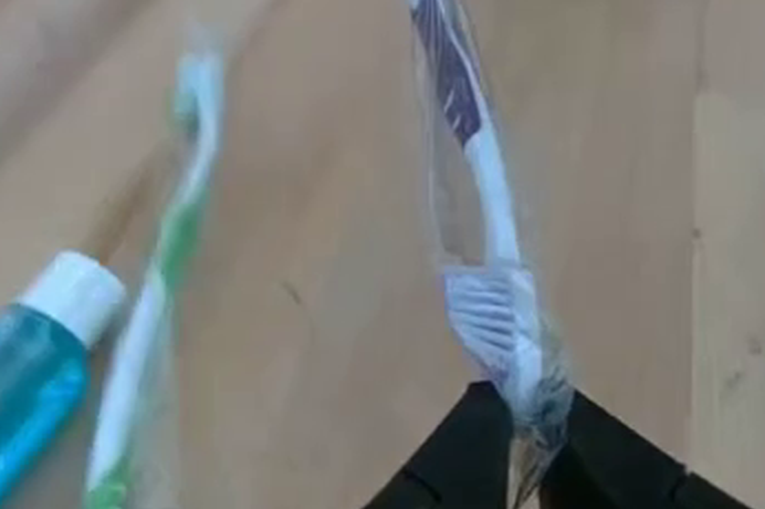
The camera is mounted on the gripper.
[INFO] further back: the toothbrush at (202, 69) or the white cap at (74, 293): toothbrush
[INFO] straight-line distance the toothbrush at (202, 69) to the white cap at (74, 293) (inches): 4.7
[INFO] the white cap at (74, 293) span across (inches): 0.9
